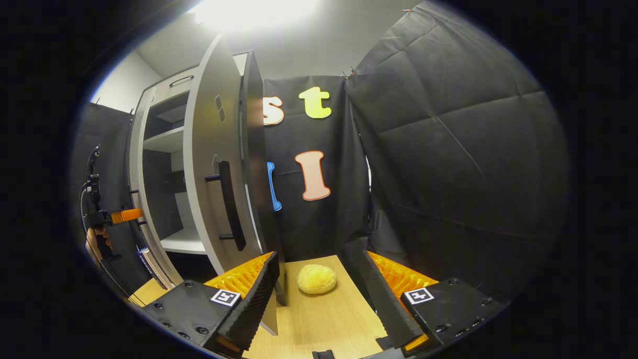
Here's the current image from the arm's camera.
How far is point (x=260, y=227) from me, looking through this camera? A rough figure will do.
441 millimeters
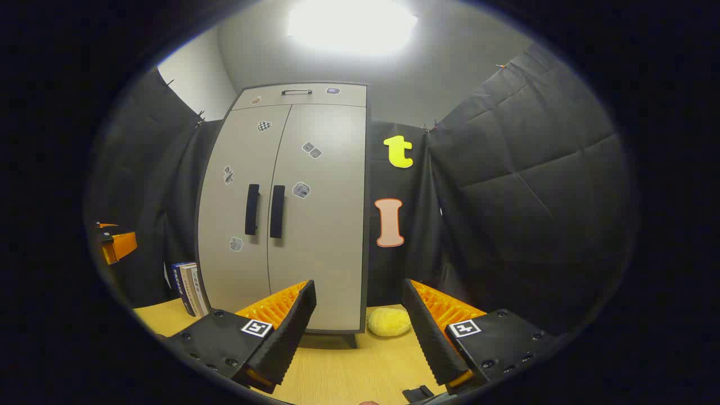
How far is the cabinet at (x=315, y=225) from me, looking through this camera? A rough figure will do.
452 millimeters
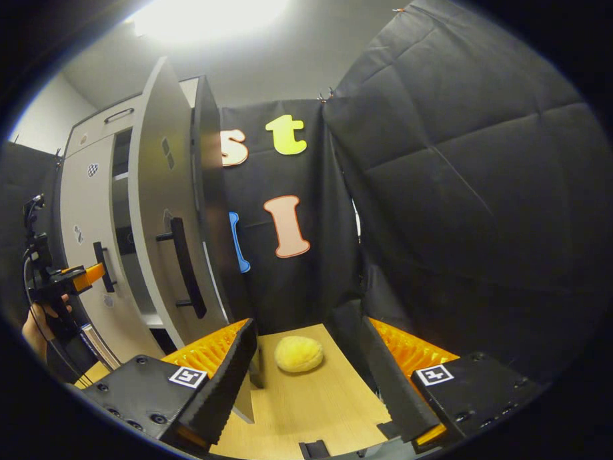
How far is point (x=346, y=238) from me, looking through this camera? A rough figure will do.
1126 millimeters
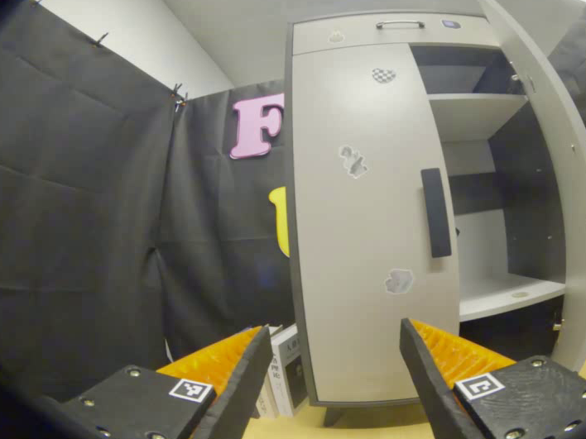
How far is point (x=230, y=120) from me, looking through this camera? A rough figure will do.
1047 millimeters
